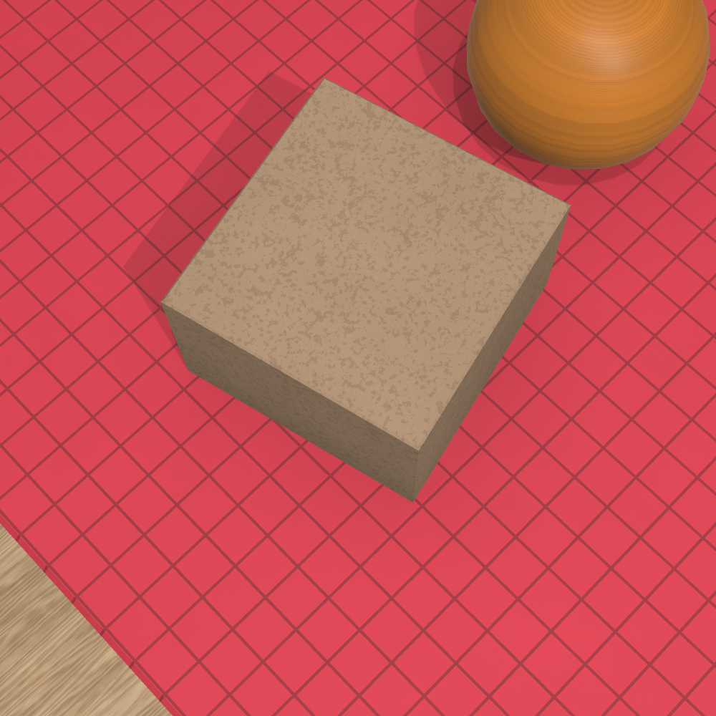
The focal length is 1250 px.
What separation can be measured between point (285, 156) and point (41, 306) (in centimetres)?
11.0

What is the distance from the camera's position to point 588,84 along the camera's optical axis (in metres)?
0.394

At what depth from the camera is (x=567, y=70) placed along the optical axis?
15.51 inches

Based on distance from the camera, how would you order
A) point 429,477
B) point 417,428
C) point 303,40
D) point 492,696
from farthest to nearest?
point 303,40 > point 429,477 > point 492,696 > point 417,428

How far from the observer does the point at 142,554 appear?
406mm

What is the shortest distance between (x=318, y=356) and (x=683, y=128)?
18.3cm

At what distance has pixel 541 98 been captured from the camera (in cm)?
40.2

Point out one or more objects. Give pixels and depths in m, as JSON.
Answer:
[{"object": "box", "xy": [366, 285], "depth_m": 0.374}]

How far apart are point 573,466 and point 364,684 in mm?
99

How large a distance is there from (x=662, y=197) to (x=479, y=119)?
0.073 metres

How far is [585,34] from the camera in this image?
0.391 metres

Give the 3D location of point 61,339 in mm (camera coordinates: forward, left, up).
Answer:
(434, 103, 7)

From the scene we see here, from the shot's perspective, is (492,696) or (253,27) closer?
(492,696)

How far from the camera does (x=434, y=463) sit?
16.14 inches

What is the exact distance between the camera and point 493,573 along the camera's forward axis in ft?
1.321

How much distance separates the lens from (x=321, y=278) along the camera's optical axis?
0.375 metres

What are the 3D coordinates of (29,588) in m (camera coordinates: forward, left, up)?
(1.343, 0.353, -0.248)
